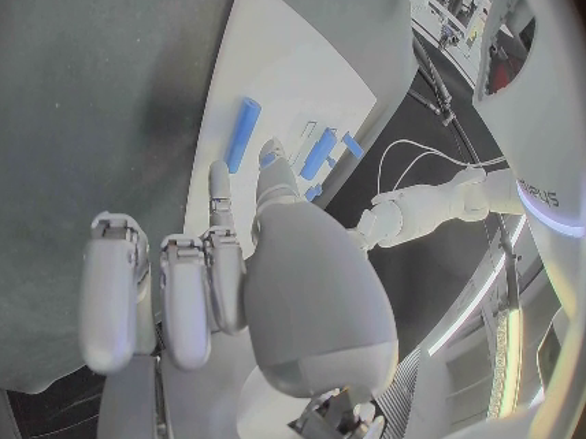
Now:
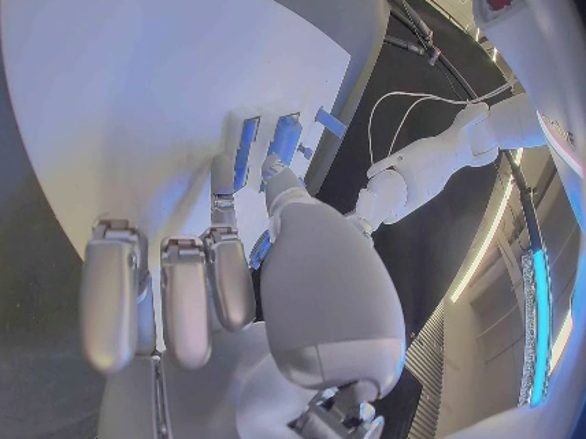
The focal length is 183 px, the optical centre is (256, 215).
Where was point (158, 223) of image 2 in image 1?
[243, 162]
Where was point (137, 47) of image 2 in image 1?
[283, 55]
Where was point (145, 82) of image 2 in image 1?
[278, 75]
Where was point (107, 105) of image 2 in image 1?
[261, 76]
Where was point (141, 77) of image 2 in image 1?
[278, 71]
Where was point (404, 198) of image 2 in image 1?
[399, 228]
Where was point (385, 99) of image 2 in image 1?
[398, 143]
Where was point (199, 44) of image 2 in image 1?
[304, 67]
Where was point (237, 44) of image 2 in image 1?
[318, 74]
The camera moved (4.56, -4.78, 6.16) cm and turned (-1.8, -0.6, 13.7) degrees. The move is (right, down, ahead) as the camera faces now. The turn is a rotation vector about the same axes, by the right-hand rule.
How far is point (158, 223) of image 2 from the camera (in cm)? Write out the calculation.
Same point in image 1: (243, 162)
Lens distortion: too large to triangulate
Estimated depth ≈ 11.4 cm
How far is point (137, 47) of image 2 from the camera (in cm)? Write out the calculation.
Same point in image 1: (283, 55)
Lens distortion: too large to triangulate
Estimated depth ≈ 5.3 cm
